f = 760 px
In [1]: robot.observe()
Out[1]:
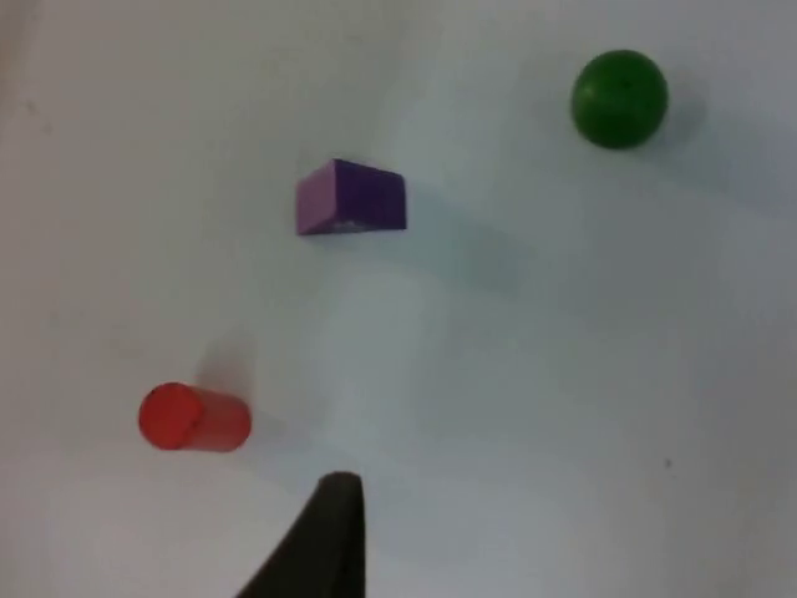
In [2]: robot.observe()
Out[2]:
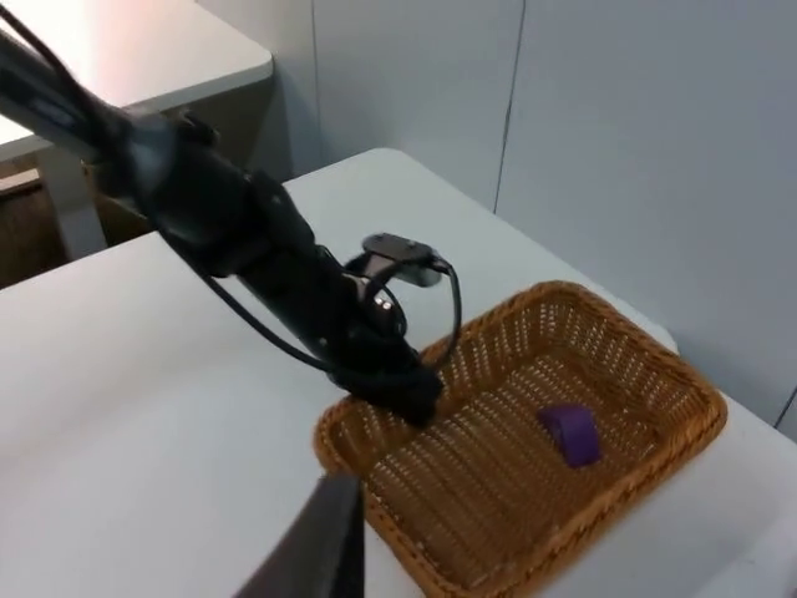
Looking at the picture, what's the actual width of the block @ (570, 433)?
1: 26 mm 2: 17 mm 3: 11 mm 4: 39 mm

4

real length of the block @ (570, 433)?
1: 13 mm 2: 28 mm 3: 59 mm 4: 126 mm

3

